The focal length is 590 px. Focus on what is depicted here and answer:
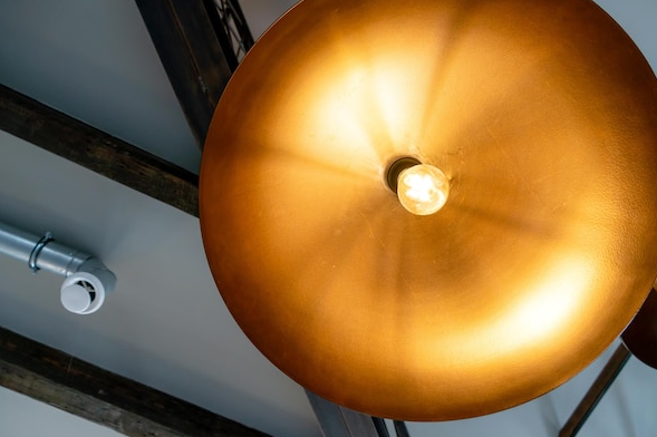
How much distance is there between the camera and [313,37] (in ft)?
2.64

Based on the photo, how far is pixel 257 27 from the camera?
9.53ft

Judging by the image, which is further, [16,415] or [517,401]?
[16,415]

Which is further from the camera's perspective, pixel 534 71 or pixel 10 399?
pixel 10 399

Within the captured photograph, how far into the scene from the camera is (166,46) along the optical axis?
2293 mm

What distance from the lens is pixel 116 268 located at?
11.2 ft

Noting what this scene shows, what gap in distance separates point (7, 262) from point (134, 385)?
40.6 inches

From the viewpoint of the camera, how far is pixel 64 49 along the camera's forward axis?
2.80m

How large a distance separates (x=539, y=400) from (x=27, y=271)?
3434 millimetres

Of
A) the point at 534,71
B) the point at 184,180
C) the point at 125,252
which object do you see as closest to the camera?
the point at 534,71

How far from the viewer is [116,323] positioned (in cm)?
361

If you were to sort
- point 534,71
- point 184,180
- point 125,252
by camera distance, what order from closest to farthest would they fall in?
1. point 534,71
2. point 184,180
3. point 125,252

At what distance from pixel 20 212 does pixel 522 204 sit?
3118mm

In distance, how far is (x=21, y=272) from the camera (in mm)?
3466

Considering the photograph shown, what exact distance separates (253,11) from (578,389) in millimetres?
3284

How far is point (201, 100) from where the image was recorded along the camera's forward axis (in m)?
2.37

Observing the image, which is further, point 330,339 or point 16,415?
point 16,415

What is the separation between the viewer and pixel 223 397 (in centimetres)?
378

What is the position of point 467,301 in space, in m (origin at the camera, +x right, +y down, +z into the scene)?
(0.22, 0.13, 0.92)

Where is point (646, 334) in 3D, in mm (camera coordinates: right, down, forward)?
(1035, 380, 1921)

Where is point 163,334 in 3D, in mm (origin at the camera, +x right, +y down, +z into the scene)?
(-1004, 709, 3621)

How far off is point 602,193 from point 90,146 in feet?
8.20

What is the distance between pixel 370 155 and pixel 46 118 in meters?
2.36
